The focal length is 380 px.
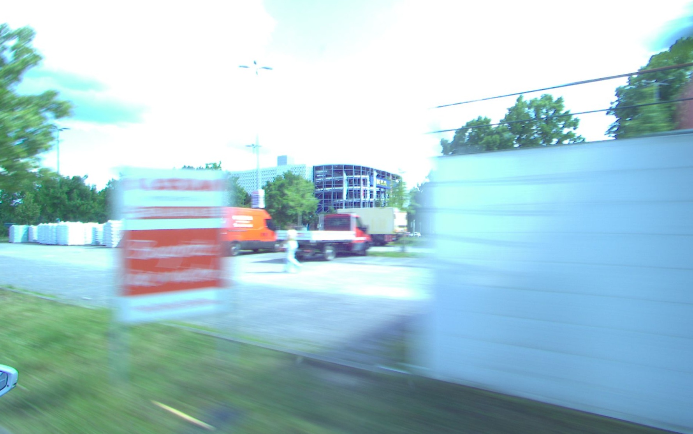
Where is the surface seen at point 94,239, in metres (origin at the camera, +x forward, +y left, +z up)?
(33.26, 21.56, -1.85)

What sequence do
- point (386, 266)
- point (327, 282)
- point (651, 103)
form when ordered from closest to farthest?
point (651, 103)
point (327, 282)
point (386, 266)

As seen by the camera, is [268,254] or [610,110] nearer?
[610,110]

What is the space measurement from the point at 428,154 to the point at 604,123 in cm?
123

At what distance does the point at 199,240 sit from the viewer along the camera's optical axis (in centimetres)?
331

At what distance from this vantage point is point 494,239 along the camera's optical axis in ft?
9.44

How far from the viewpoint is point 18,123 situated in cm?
677

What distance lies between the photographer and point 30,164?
7.10 meters

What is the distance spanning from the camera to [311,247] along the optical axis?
1759 centimetres

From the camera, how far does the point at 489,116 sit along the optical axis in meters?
2.89

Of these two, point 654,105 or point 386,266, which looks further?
point 386,266

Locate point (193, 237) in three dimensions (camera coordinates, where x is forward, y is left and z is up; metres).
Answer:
(3.28, 1.30, -0.17)

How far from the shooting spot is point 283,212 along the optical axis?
4888 cm

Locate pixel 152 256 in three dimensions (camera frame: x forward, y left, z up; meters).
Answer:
(3.13, 1.57, -0.31)

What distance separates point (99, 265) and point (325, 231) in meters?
10.2

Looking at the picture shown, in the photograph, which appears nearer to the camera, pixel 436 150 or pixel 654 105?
pixel 654 105

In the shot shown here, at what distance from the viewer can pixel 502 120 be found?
9.28 ft

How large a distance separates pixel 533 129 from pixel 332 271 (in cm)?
1117

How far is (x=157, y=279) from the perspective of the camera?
314 cm

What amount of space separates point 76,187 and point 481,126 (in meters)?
49.9

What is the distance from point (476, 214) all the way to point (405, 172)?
18673mm

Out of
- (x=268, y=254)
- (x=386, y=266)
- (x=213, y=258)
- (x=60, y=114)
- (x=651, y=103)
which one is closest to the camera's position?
(x=651, y=103)

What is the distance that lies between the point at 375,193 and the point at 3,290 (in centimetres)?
6127
